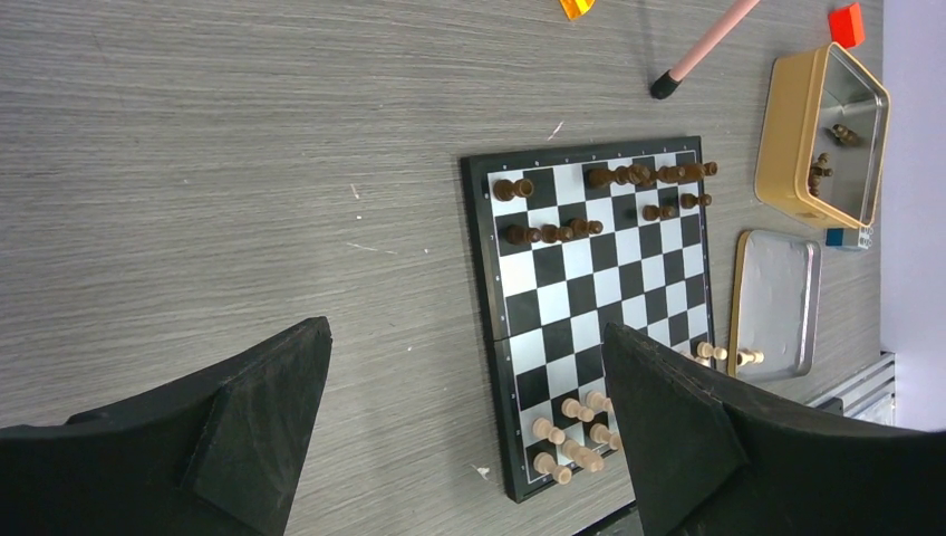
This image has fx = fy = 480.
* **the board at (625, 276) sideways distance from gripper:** right by 14 centimetres
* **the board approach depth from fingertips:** 20 centimetres
